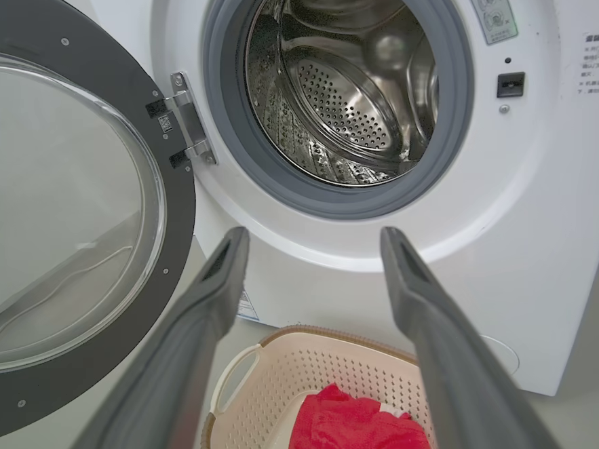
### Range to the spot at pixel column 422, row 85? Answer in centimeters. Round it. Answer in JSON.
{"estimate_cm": 69}

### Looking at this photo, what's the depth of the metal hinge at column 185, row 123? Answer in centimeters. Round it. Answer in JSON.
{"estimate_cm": 51}

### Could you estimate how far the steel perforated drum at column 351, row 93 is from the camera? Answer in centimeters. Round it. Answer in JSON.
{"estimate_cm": 76}

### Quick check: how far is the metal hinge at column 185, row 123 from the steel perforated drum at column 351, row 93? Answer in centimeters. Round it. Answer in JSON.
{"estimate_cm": 41}

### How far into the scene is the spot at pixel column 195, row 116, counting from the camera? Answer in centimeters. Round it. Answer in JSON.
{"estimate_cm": 50}

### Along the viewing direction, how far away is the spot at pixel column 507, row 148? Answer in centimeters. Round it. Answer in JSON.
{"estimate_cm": 34}

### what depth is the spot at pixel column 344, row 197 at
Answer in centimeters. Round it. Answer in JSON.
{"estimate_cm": 48}

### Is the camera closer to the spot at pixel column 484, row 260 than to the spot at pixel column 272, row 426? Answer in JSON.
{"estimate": true}

